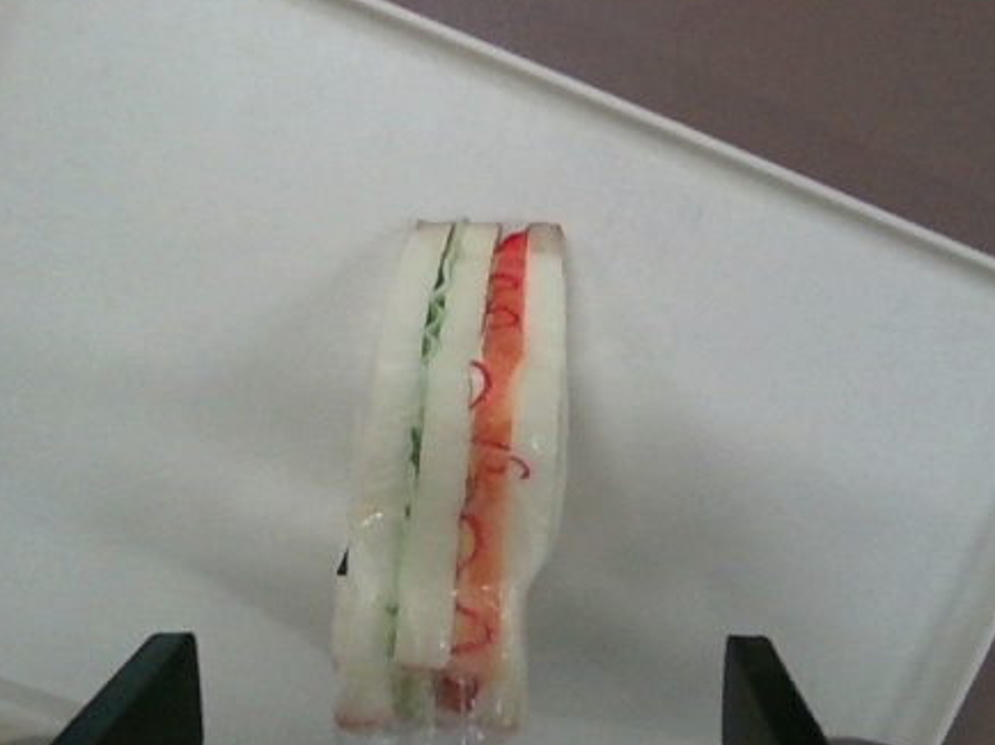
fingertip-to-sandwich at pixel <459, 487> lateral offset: left 0.005 m
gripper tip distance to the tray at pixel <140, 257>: 0.173 m
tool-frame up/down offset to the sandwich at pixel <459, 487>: up 0.015 m
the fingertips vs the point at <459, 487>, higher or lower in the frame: lower
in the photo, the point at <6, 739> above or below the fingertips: below
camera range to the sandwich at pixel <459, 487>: 0.209 m
